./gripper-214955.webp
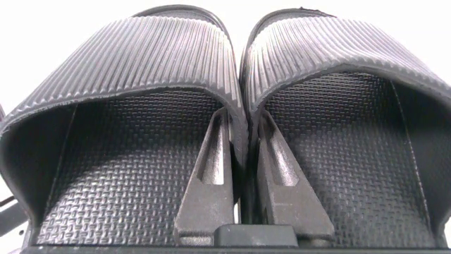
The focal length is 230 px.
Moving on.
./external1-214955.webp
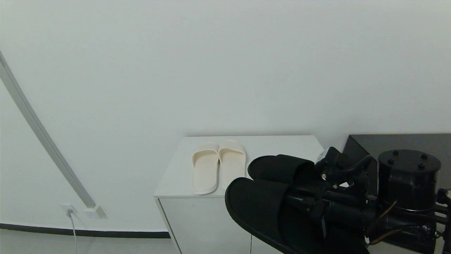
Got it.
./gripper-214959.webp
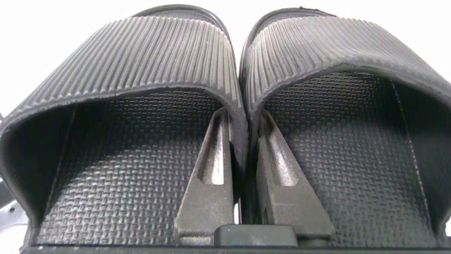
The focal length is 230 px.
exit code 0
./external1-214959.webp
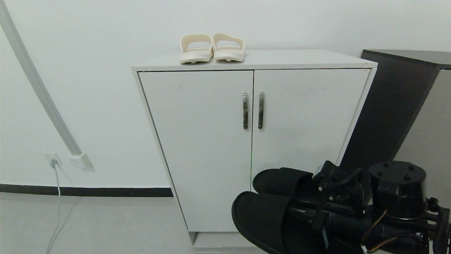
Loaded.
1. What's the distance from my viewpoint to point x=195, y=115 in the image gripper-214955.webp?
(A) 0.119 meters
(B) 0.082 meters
(A)
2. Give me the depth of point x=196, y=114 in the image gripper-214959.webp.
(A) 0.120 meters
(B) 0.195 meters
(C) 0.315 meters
(A)
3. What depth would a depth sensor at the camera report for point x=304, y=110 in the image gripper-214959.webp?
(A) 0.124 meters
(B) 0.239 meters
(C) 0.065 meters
(A)
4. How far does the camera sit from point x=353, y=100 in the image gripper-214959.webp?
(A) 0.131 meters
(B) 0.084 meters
(A)
